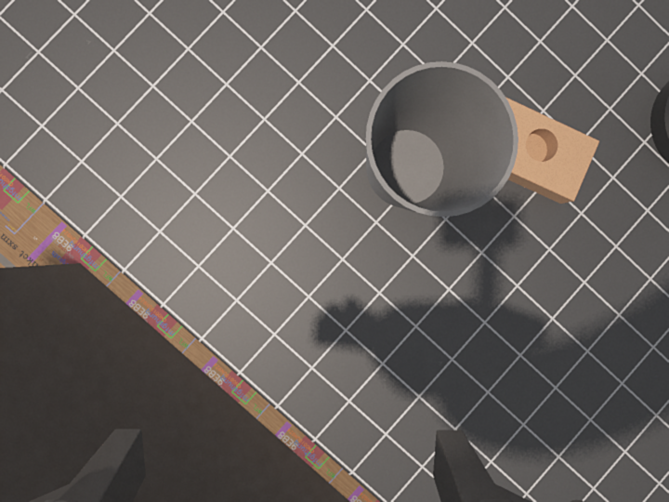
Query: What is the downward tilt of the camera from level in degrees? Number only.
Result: 86
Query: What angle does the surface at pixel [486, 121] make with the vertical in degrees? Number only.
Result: 8
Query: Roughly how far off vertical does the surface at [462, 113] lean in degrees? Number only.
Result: 8
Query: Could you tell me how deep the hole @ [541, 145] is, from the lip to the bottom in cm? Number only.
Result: 1.8
